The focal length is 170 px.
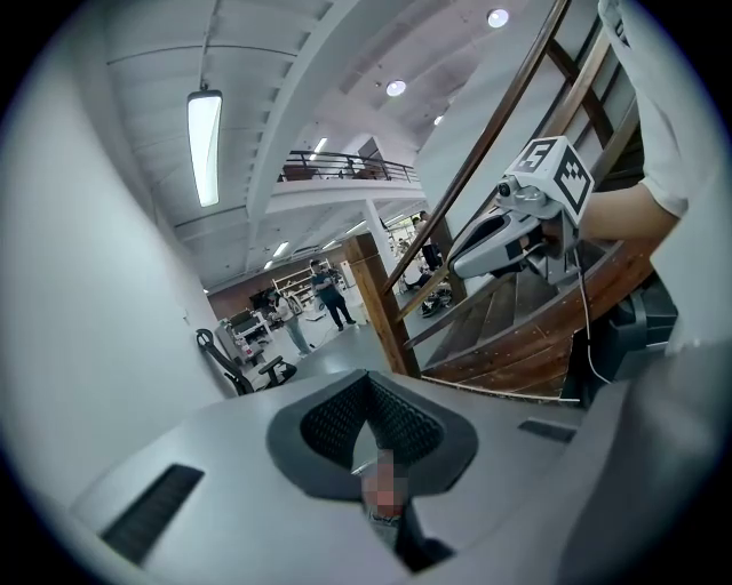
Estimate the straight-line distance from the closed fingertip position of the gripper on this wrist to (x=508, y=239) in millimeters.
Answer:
169

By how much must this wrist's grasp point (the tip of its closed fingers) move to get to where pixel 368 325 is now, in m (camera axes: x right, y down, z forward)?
(0.057, 0.575, 2.959)

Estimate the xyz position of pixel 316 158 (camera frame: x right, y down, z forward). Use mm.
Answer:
(-1086, -2938, 3221)

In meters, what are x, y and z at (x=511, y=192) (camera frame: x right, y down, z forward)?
(0.170, -0.114, 0.149)

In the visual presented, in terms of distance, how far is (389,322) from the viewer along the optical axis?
1.108m

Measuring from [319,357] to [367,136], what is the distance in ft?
21.845

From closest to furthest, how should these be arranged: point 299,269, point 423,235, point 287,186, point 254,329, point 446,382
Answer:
point 423,235 < point 446,382 < point 287,186 < point 254,329 < point 299,269

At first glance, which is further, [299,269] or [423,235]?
[299,269]

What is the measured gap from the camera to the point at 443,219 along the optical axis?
1.901m

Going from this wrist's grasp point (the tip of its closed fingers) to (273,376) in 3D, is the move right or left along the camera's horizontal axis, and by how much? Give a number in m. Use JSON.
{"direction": "left", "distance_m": 0.798}

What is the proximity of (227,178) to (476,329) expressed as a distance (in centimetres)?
288.0

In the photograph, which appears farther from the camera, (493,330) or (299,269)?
(299,269)

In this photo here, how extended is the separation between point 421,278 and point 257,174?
3408 millimetres

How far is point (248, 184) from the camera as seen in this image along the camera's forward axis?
1.757 m

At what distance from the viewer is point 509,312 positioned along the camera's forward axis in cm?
89.0

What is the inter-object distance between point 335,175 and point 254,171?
2.483 meters

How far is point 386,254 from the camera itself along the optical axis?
389.0cm

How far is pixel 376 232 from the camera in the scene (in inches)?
151.56

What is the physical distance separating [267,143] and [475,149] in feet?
5.412

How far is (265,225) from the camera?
3.408 metres

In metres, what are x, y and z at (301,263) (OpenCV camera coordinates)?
(-2.398, -1.013, 6.245)

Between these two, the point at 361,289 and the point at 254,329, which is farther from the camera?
the point at 254,329

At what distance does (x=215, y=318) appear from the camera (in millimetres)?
2420

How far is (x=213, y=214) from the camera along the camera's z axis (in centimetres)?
189.7

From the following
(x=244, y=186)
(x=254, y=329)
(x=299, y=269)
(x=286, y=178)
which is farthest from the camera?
(x=299, y=269)

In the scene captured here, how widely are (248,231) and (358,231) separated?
3.258 meters

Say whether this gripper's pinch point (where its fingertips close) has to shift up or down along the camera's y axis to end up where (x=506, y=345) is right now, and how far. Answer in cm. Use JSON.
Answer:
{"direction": "down", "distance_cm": 24.1}
